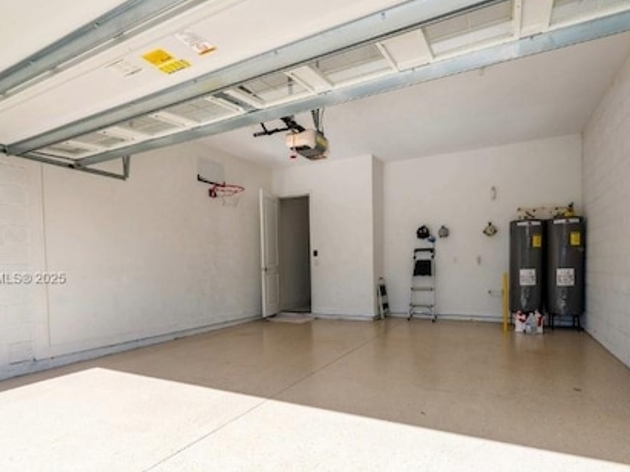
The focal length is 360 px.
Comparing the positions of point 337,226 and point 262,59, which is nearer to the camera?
point 262,59

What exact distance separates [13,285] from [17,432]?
2.03m

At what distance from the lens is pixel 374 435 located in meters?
2.02

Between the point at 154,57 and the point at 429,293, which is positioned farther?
the point at 429,293

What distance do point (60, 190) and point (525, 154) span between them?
6363mm

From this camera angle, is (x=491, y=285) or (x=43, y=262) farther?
(x=491, y=285)

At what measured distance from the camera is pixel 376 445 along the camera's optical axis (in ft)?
6.28

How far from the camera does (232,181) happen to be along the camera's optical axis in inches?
260

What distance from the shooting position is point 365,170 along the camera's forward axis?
6543mm

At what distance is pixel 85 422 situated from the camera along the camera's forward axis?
253 centimetres

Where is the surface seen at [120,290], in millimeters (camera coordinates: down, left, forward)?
(740, 2382, 4816)

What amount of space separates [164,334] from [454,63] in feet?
15.8

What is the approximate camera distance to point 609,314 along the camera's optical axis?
142 inches

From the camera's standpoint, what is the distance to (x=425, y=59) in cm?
243

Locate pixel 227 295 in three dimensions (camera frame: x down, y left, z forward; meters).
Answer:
(1.06, 1.41, 6.29)

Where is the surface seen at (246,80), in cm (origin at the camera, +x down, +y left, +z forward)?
(-98, 42, 259)

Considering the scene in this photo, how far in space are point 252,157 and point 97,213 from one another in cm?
273

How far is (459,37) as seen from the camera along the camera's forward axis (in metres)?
2.28

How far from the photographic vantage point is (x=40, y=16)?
2.19 meters

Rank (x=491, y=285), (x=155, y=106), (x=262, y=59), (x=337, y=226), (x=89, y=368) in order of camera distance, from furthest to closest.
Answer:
1. (x=337, y=226)
2. (x=491, y=285)
3. (x=89, y=368)
4. (x=155, y=106)
5. (x=262, y=59)

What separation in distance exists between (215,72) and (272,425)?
2.35 metres

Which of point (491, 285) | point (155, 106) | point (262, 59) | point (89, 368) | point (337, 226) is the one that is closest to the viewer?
point (262, 59)

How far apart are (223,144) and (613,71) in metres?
5.11
